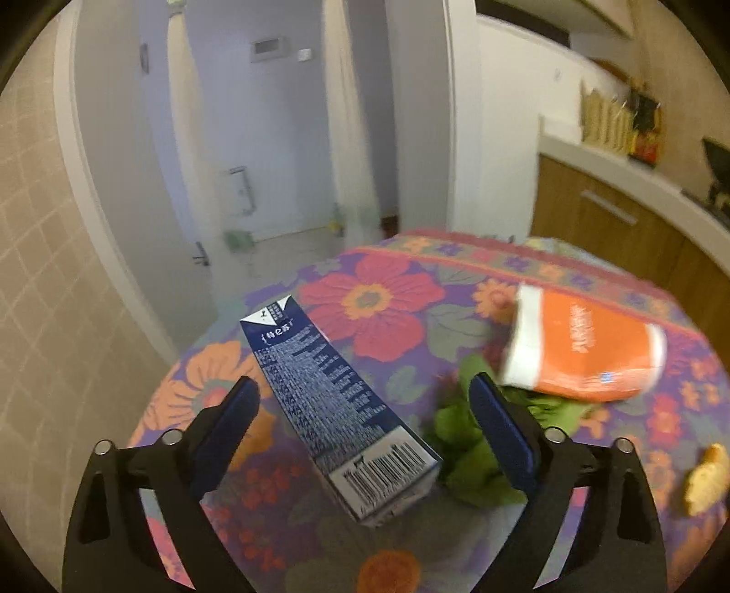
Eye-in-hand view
How much greater is the camera distance to the point at (305, 67) than to the orange paper cup at (589, 351)?
114.7 cm.
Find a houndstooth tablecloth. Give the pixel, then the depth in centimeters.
I can't answer that: there isn't a houndstooth tablecloth in the photo.
How far from the camera would you say the point at (535, 392) is?
13.2 cm.
Length of the straight line joining the point at (550, 400) and the point at (197, 319)?
94.7 cm.
how far away is the point at (495, 488) from the green leaf at (466, 456)
2.7 cm.
